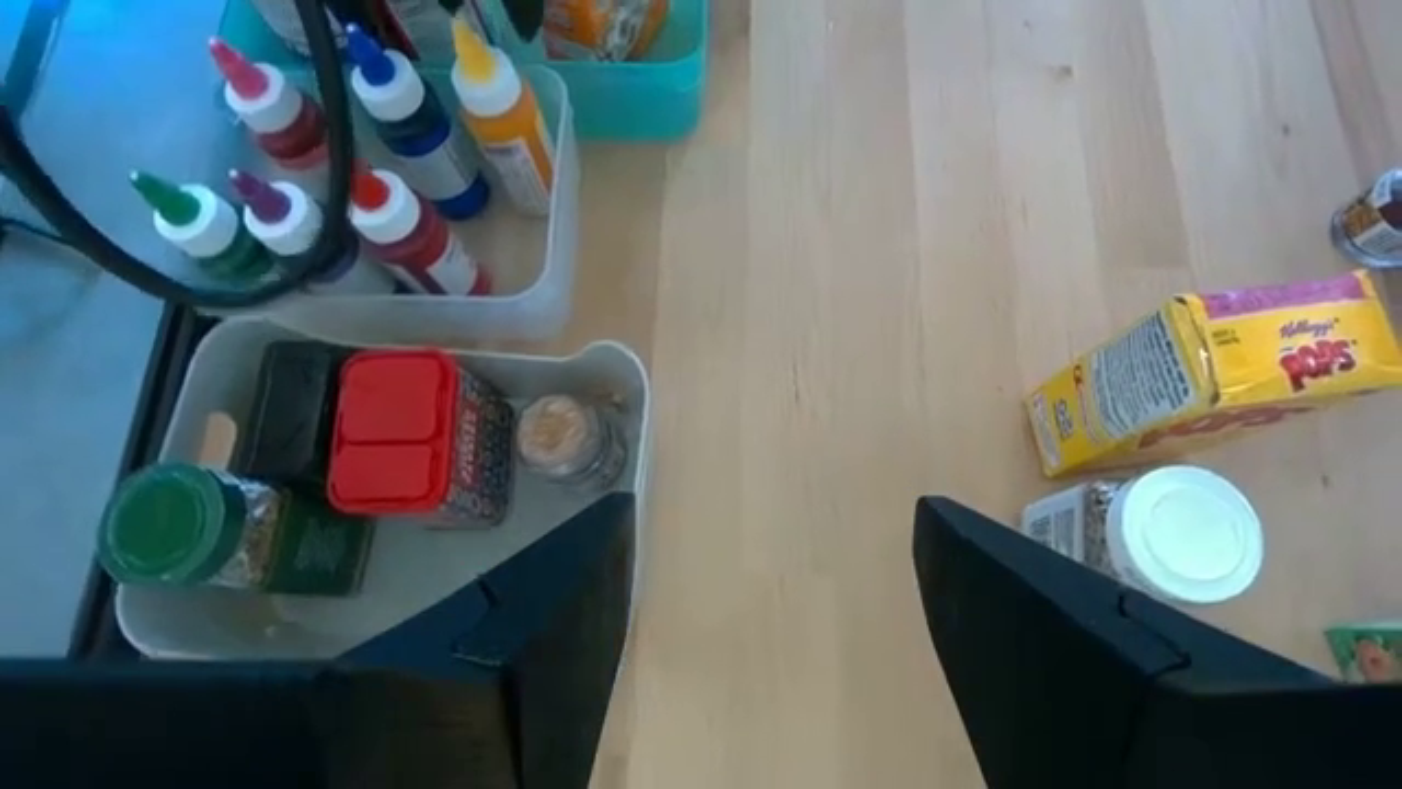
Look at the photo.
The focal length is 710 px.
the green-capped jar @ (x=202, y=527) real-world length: 4.1 inches.
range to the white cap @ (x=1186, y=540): 9.0 inches.
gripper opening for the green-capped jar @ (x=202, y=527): 1.5 inches.
